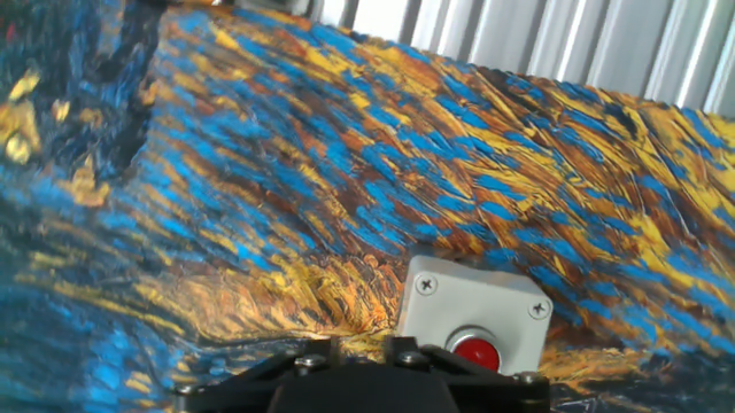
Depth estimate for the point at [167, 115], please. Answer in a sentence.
It's about 35.4 centimeters away.
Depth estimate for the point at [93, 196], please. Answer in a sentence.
It's about 36.3 centimeters away.
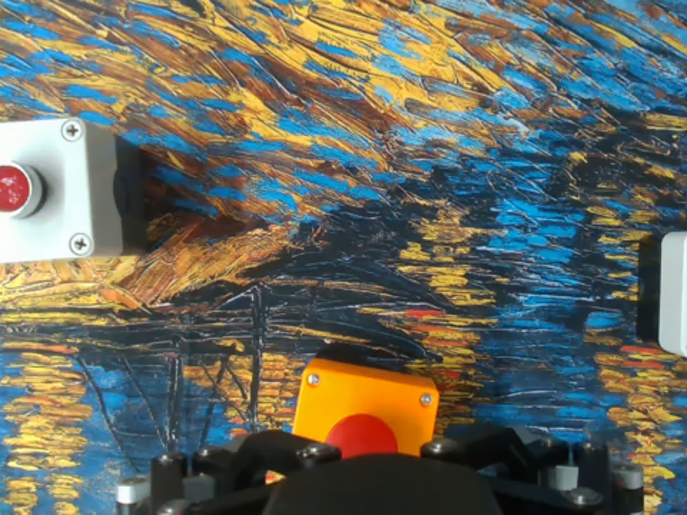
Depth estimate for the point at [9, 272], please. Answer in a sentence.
It's about 43.8 centimeters away.
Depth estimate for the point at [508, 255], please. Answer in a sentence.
It's about 42.0 centimeters away.
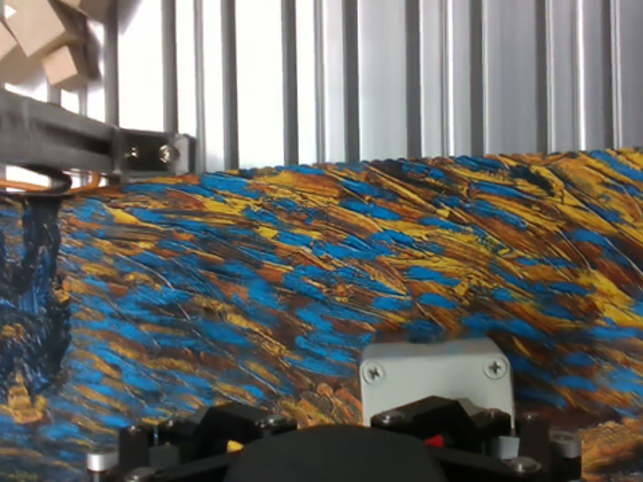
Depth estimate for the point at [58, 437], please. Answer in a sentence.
It's about 41.5 centimeters away.
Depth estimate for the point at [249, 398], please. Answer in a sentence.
It's about 39.6 centimeters away.
